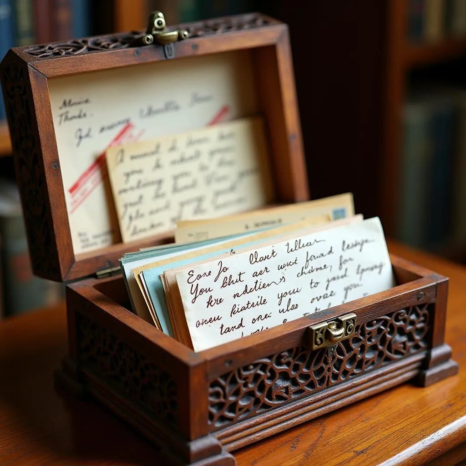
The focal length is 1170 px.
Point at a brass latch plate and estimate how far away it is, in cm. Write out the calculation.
Pixel: (332, 331)
Edges: (311, 341), (355, 320)
Size in pixels = √((355 − 311)² + (341 − 320)²) = 49 px
True size ≈ 3.2 cm
Depth = focal length × true size ÷ size in pixels = 1170 × 3.2 ÷ 49 = 76.4 cm
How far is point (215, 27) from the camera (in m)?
0.870
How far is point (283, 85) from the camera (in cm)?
89.0
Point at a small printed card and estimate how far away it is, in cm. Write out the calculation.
Pixel: (283, 281)
Edges: (178, 314), (387, 251)
Size in pixels = √((387 − 178)² + (314 − 251)²) = 218 px
True size ≈ 14.6 cm
Depth = focal length × true size ÷ size in pixels = 1170 × 14.6 ÷ 218 = 78.4 cm
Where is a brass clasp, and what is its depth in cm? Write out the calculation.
Pixel: (160, 32)
Edges: (146, 29), (189, 36)
Size in pixels = √((189 − 146)² + (36 − 29)²) = 44 px
True size ≈ 3.1 cm
Depth = focal length × true size ÷ size in pixels = 1170 × 3.1 ÷ 44 = 82.4 cm
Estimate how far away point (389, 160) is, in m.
1.219
